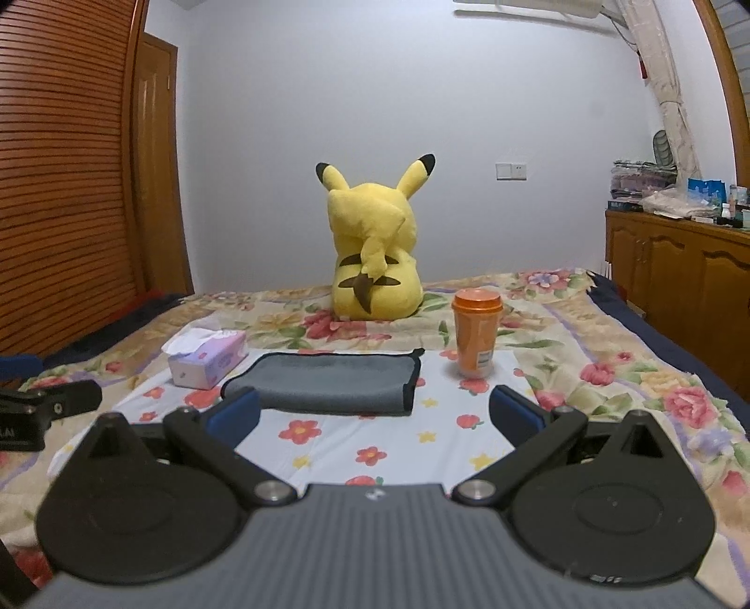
will need to grip the orange cup at (477, 309), how wide is it
(in mm) No need to be exact. Leave out the unit.
66
Ranking the orange cup at (477, 309) and the floral sheet at (576, 356) by distance from the camera, which comes out farther?
floral sheet
From where the camera stands, is the plush at (371, 219) or the tissue box at (201, 368) closer?
tissue box
how far away is the tissue box at (201, 368) from the plush at (371, 219)
(in mm) No need to be exact. Leave out the unit.
507
Roughly how long would you say the orange cup at (477, 309) is? (in mm) No need to be exact. Leave out the unit.
144
